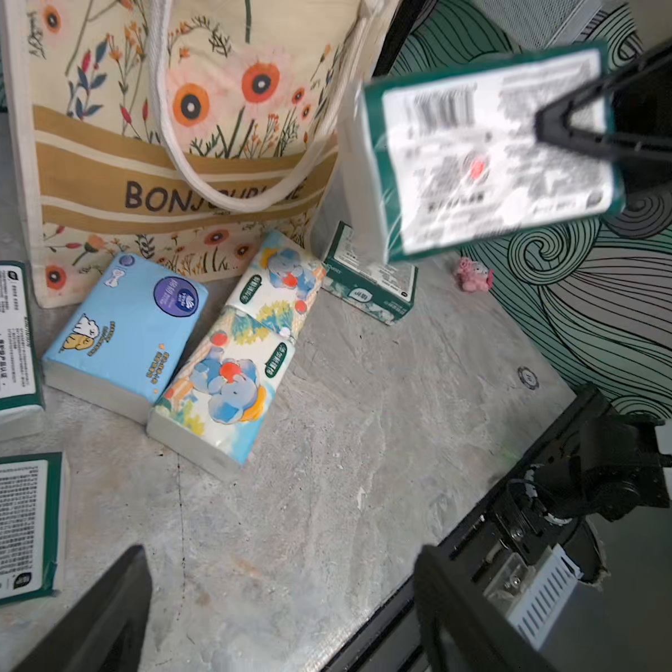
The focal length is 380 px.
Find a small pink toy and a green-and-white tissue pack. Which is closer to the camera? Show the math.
Small pink toy: at (472, 276), depth: about 68.4 cm
Green-and-white tissue pack: at (490, 150), depth: about 22.0 cm
Depths: 22.0 < 68.4
Closer: green-and-white tissue pack
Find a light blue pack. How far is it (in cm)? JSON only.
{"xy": [123, 337], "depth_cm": 33.8}
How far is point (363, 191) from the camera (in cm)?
24.2
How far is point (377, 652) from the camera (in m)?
0.339
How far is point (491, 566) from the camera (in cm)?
42.3
